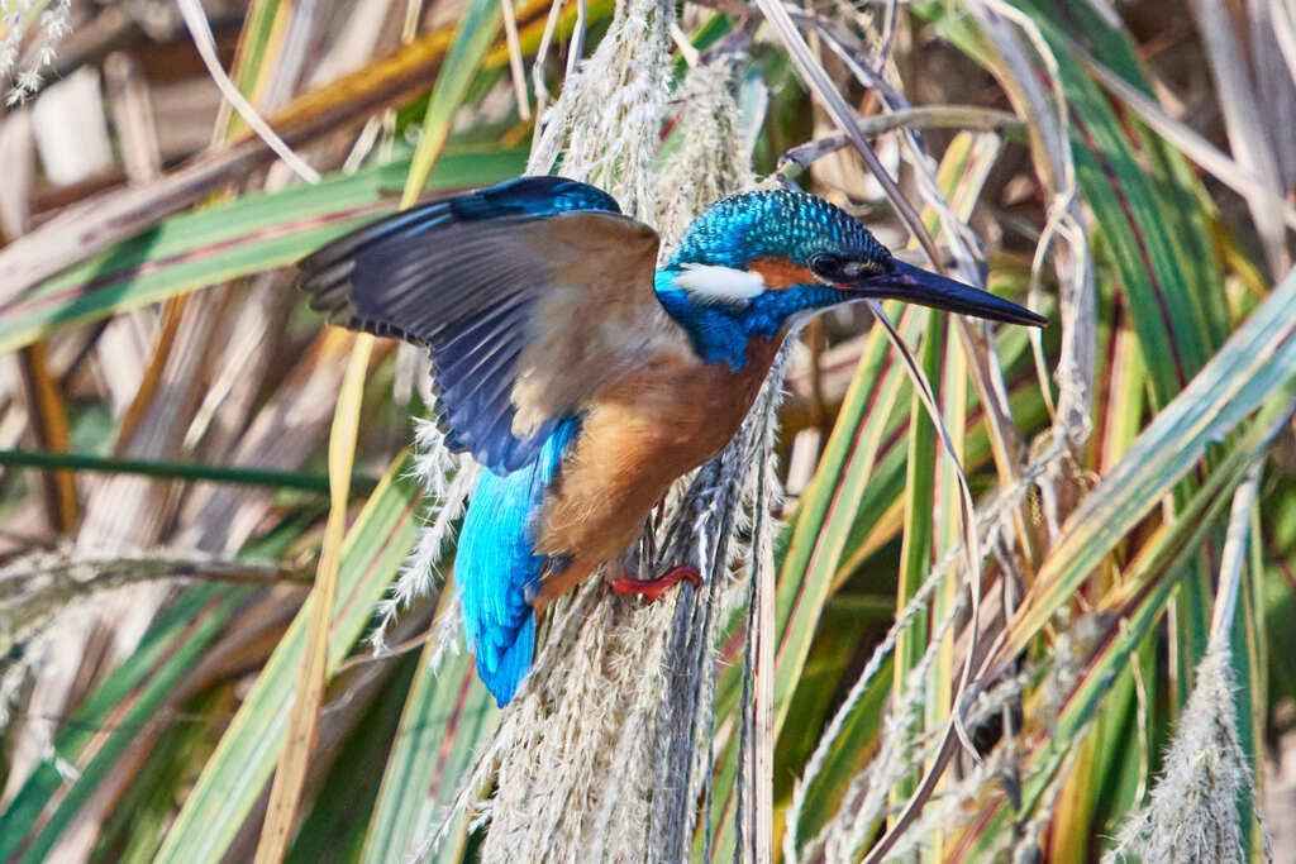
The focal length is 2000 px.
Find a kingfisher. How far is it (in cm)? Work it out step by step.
Location: (595, 363)
Edges: (444, 435), (870, 233)
Apparent span = sqrt((870 - 444)**2 + (435 - 233)**2) = 471 px
Real span ~ 9.7 cm
Depth = focal length * real span / apparent span = 2000 * 9.7 / 471 = 41.2 cm
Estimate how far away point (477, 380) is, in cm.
40.0
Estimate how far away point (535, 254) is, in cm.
38.2
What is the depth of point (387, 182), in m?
0.510
